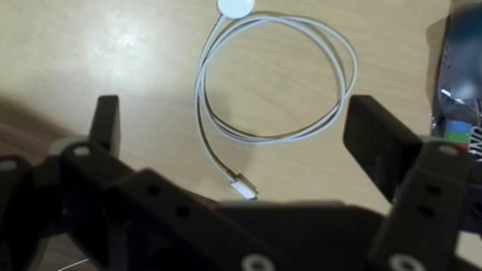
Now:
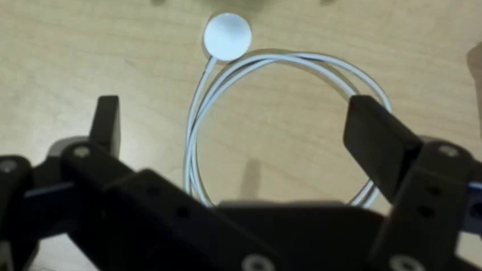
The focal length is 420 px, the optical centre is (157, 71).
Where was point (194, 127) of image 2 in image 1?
[205, 62]
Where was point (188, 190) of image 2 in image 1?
[196, 104]
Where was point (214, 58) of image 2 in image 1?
[224, 15]
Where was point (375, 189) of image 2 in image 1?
[334, 117]
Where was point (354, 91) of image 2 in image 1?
[330, 48]
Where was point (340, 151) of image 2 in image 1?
[312, 88]
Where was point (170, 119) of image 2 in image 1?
[187, 55]
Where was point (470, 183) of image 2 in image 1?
on the gripper
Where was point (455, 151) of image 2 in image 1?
on the gripper
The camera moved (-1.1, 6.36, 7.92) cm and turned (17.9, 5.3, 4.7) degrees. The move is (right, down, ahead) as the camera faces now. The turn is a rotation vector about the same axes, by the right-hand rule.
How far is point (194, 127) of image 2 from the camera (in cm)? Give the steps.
In image 1: (205, 62)
Lens distortion: small
With the camera's turn undone = (205, 62) rotated by (-17.9, -5.3, -4.7) degrees = (171, 194)
Shift in y = 194 - 127 = 67 px
Pixels from centre = 194 - 71 = 123 px
Depth = (focal length × move down - pixels from centre × move ahead) / shift = (420 × 6.36 - 123 × 7.92) / 67 = (2671.2 - 974.16) / 67 = 1697.04 / 67 = 25.3 cm
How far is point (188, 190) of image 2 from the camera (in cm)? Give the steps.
In image 1: (196, 104)
Lens distortion: small
With the camera's turn undone = (196, 104) rotated by (-17.9, -5.3, -4.7) degrees = (167, 241)
Shift in y = 241 - 190 = 51 px
Pixels from centre = 241 - 71 = 170 px
Depth = (focal length × move down - pixels from centre × move ahead) / shift = (420 × 6.36 - 170 × 7.92) / 51 = (2671.2 - 1346.4) / 51 = 1324.8 / 51 = 26.0 cm
